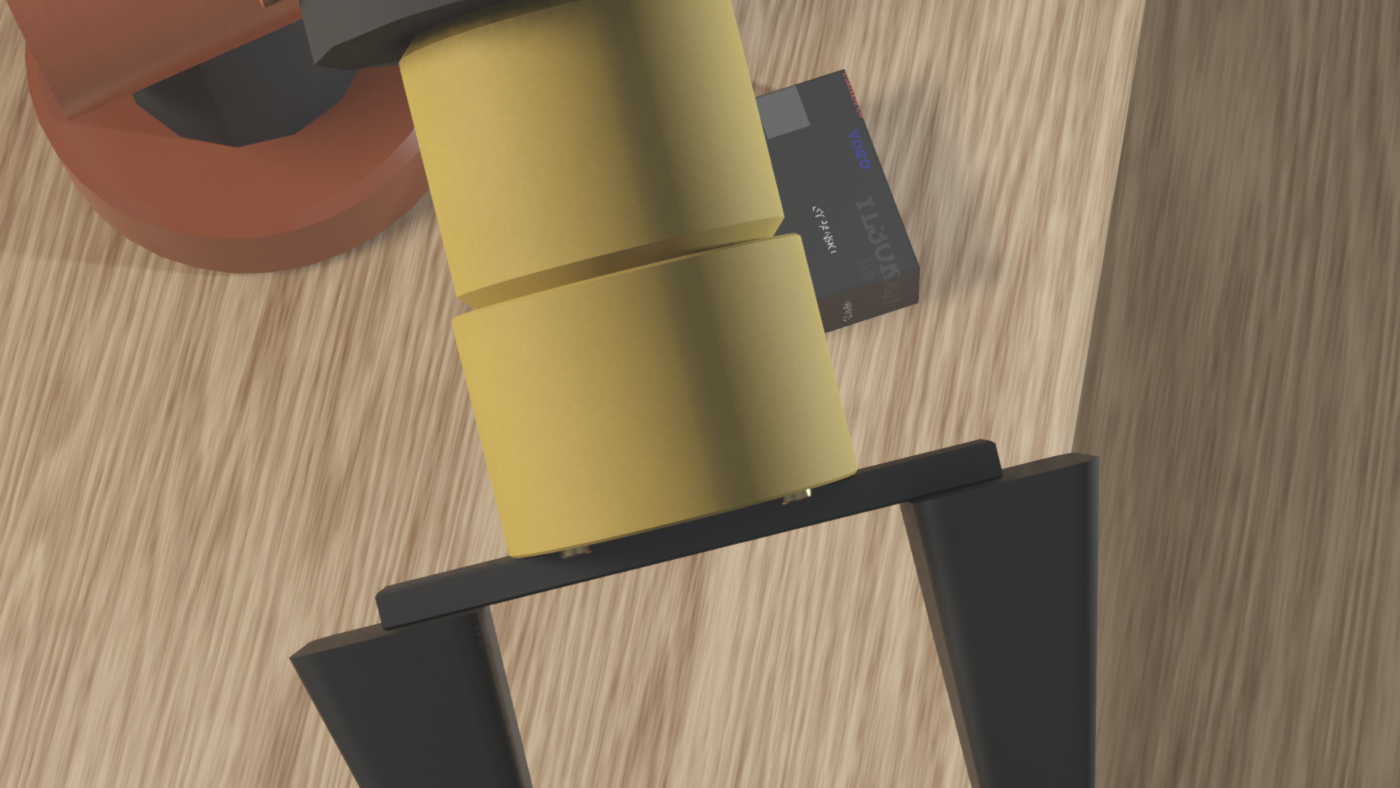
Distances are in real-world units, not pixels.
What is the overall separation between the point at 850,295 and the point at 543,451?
1.497 ft

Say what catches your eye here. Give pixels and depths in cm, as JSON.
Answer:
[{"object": "box", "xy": [838, 201], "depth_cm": 93.8}]

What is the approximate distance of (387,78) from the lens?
952 mm

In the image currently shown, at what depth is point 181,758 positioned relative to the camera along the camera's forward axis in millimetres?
922

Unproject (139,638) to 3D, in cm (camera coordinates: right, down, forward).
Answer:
(-16.1, 7.0, 93.5)

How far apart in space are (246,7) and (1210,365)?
40.58 inches

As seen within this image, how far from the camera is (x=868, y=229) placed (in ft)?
3.07

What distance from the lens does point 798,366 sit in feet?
1.60

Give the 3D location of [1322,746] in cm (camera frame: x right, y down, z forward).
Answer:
(32.9, 18.6, 171.9)

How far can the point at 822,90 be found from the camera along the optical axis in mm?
950

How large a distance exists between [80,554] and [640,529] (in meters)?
0.50

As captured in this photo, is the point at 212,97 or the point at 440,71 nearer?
the point at 440,71

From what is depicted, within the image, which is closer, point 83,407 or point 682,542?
point 682,542

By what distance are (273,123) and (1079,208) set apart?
239 mm

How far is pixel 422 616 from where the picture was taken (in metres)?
0.50

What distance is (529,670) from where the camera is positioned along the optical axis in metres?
0.93

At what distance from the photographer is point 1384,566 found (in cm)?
175.1
